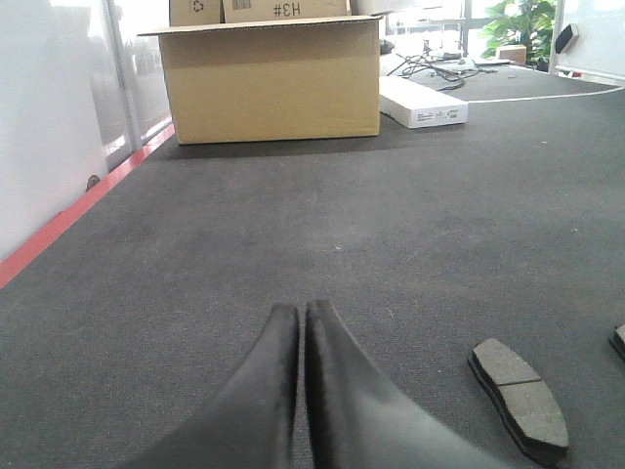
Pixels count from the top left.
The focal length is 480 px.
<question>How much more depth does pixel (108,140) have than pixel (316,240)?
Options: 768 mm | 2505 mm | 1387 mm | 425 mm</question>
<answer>425 mm</answer>
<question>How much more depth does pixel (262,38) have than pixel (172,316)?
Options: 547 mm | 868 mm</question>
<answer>547 mm</answer>
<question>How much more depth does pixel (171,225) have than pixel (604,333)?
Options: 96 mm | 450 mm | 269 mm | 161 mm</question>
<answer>269 mm</answer>
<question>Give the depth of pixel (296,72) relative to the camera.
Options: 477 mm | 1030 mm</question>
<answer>1030 mm</answer>
